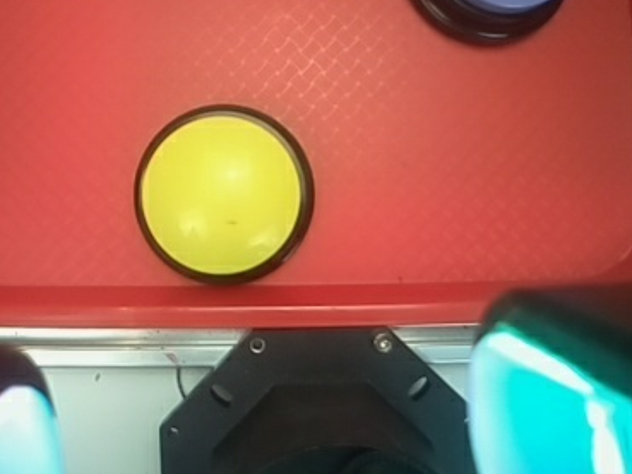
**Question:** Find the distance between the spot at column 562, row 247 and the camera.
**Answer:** approx. 0.299 m

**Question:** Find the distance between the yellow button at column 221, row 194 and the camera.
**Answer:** approx. 0.247 m

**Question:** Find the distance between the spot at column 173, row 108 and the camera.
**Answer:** approx. 0.276 m

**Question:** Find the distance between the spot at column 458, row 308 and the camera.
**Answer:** approx. 0.284 m

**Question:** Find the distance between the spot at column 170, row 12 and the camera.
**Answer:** approx. 0.273 m

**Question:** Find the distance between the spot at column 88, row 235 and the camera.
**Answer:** approx. 0.275 m

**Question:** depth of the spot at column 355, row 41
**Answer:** approx. 0.283 m

